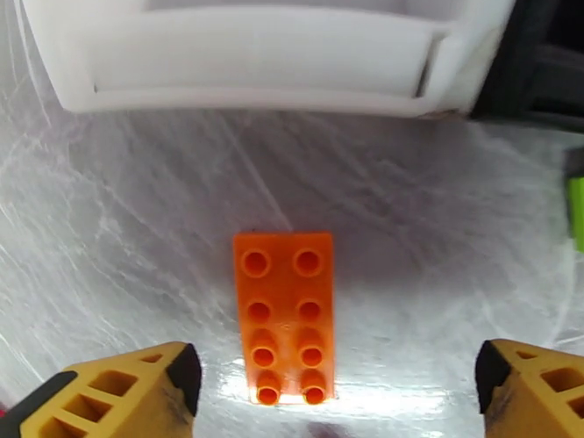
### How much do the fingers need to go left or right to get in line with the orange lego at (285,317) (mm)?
Roughly 20 mm left.

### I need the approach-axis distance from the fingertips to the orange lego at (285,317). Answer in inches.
Still 0.8 in.

